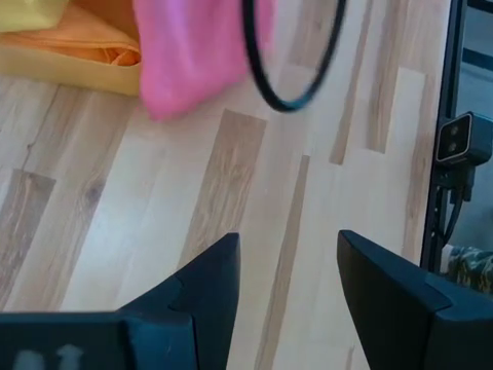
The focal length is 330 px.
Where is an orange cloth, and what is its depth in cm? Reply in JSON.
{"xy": [83, 37], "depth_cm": 27.3}
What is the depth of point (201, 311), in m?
0.061
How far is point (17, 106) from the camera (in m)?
0.318
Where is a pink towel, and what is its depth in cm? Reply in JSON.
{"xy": [190, 29], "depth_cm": 27.0}
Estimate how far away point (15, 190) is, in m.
0.302
